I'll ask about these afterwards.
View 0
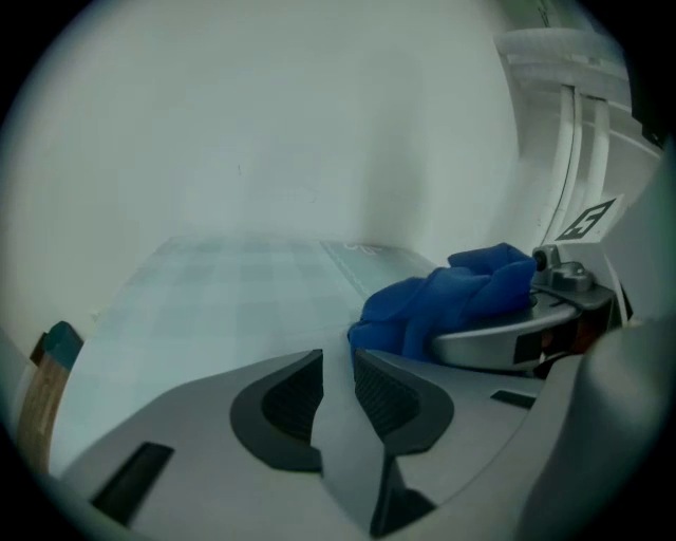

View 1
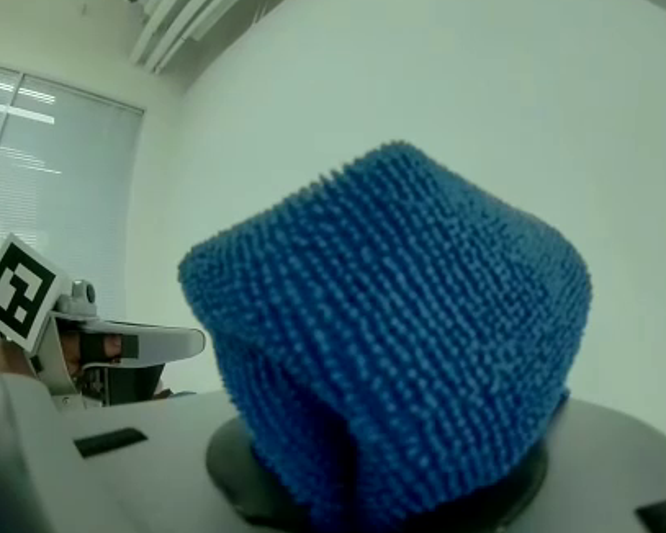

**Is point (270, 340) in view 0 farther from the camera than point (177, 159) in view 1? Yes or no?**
no

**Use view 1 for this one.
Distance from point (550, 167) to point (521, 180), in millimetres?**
72 mm

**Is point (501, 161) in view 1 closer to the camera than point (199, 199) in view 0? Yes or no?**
no

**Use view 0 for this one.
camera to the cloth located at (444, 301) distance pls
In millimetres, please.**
101 mm

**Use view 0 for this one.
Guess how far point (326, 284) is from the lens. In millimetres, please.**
277 mm

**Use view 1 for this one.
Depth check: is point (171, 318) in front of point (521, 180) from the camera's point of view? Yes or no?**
no

